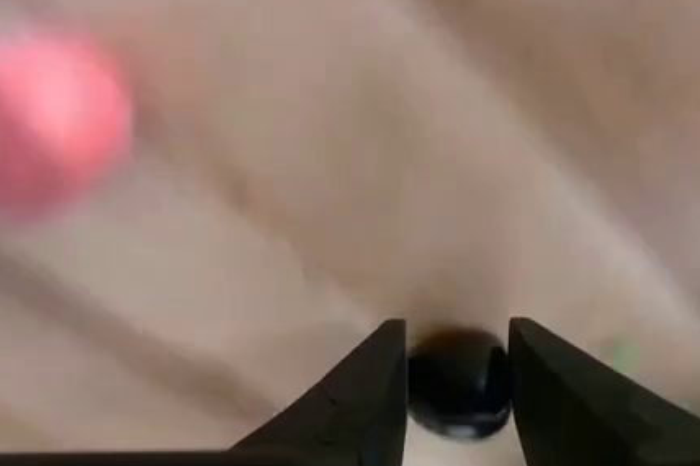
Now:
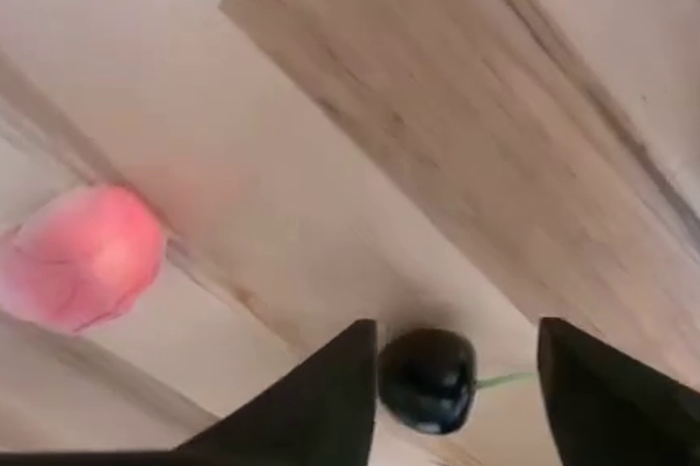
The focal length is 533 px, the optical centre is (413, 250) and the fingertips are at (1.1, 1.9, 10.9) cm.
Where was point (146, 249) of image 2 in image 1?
[101, 114]
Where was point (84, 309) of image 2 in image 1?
[22, 190]
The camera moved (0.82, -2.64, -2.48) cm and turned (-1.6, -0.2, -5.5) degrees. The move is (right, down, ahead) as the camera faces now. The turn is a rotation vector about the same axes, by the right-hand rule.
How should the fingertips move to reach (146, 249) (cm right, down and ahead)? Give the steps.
Match in image 1: (101, 114)
Lens distortion: small
With the camera's turn undone = (101, 114) rotated by (1.6, 0.2, 5.5) degrees = (116, 69)
Parallax in y = 69 - 249 = -180 px
Pixels from centre = 69 - 250 = -181 px
Depth = (focal length * move down - pixels from centre * move ahead) / parallax = (533 * (-2.64) - (-181) * (-2.48)) / (-180) = (-1407.12 - 448.88) / (-180) = -1856 / (-180) = 10.3 cm
Right of the camera = (x - centre x) * depth / focal length = (146 - 413) * 10.3 / 533 = -5.2 cm
Down from the camera = (y - centre y) * depth / focal length = (249 - 250) * 10.3 / 533 = 0.0 cm
Offset = (right, down, depth) - fingertips = (-5.2, 0.0, 10.3) - (1.1, 1.9, 10.9) = (-6.3, -1.9, -0.6) cm
Between the fingers? no
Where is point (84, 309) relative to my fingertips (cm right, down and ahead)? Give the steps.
Match in image 1: (22, 190)
Lens distortion: small
With the camera's turn undone = (22, 190) rotated by (1.6, 0.2, 5.5) degrees = (31, 138)
Parallax in y = 138 - 309 = -171 px
Pixels from centre = 138 - 250 = -112 px
Depth = (focal length * move down - pixels from centre * move ahead) / parallax = (533 * (-2.64) - (-112) * (-2.48)) / (-171) = (-1407.12 - 277.76) / (-171) = -1684.88 / (-171) = 9.9 cm
Right of the camera = (x - centre x) * depth / focal length = (84 - 413) * 9.9 / 533 = -6.1 cm
Down from the camera = (y - centre y) * depth / focal length = (309 - 250) * 9.9 / 533 = 1.1 cm
Offset = (right, down, depth) - fingertips = (-6.1, 1.1, 9.9) - (1.1, 1.9, 10.9) = (-7.2, -0.8, -1.0) cm
Between the fingers? no
